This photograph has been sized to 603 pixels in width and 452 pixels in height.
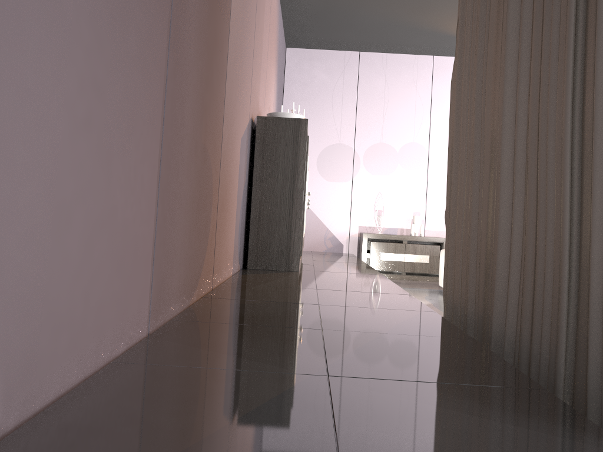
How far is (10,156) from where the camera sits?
76 centimetres

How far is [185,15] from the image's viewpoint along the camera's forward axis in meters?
1.70

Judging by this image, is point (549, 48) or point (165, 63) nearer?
point (165, 63)

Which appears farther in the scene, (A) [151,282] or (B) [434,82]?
(B) [434,82]

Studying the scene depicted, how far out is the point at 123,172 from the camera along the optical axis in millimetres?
1225

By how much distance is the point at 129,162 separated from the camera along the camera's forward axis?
1264 millimetres

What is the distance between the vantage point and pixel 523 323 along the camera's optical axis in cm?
168

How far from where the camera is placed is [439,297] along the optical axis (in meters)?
5.03

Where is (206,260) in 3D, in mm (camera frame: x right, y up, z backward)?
(-422, -269, -2328)

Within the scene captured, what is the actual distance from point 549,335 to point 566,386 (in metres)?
0.16

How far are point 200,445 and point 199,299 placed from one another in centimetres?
144

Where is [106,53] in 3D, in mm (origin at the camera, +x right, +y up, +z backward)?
(-406, 306, -1088)

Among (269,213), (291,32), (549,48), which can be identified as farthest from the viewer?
(291,32)

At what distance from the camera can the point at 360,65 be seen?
23.2 feet

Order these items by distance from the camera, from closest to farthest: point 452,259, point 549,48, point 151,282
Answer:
point 151,282 → point 549,48 → point 452,259

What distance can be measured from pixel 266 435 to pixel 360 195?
6.22 metres

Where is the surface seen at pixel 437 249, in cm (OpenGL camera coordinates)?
(171, -61, -653)

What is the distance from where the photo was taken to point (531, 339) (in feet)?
5.37

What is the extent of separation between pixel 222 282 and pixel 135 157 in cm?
161

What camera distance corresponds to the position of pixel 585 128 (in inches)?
55.0

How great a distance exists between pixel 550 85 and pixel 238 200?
2032mm

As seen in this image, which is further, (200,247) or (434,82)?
(434,82)

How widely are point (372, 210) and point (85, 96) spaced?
6.15 metres
